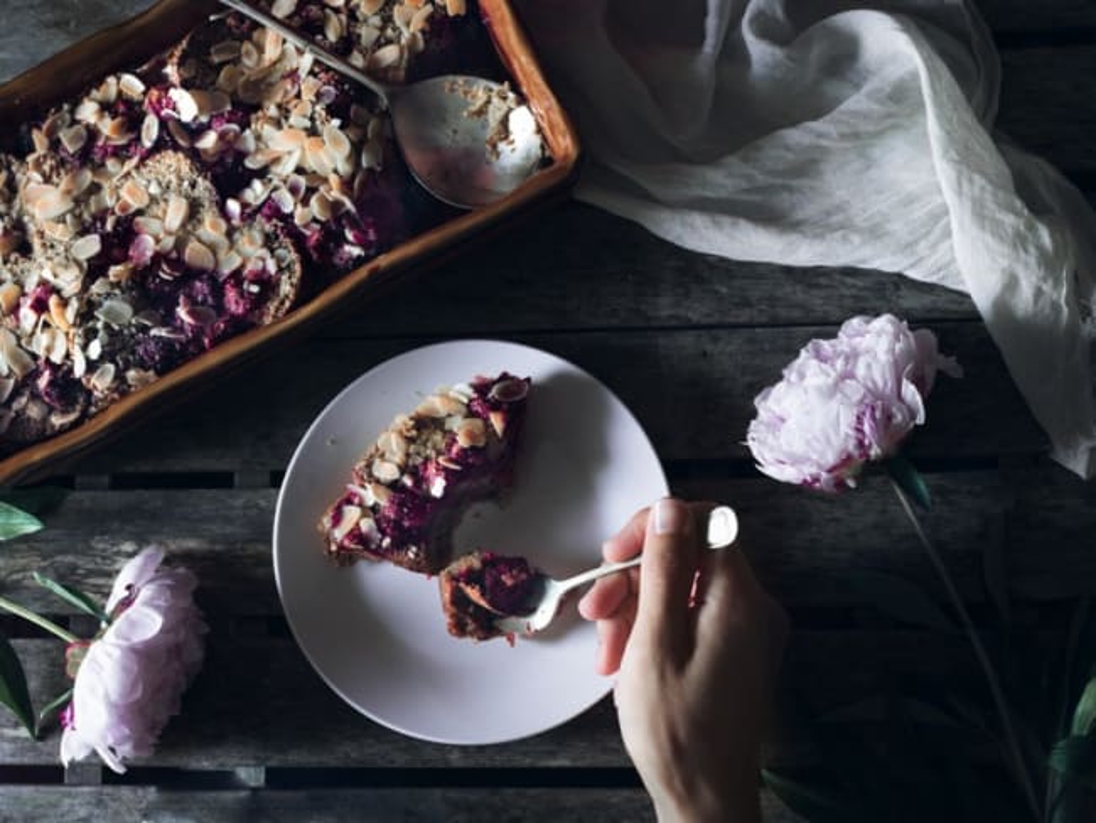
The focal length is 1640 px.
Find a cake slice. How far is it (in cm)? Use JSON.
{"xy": [429, 476], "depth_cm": 80.6}
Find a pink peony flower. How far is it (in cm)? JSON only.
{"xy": [135, 665], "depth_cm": 77.6}
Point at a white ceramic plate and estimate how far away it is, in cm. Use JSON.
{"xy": [533, 523], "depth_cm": 83.0}
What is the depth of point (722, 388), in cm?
84.9
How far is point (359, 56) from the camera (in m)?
0.809
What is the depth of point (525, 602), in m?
0.806
